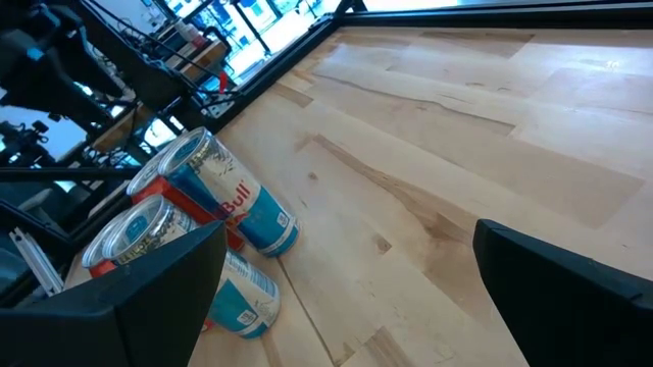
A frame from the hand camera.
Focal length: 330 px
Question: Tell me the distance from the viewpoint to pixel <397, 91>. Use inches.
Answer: 16.7 inches

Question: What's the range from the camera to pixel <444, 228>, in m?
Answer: 0.252 meters

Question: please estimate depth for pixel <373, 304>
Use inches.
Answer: 9.5 inches

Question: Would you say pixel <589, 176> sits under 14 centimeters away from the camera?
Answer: no

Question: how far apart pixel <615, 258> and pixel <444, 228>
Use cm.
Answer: 9.9 centimeters

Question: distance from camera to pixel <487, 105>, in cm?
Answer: 31.5 centimeters

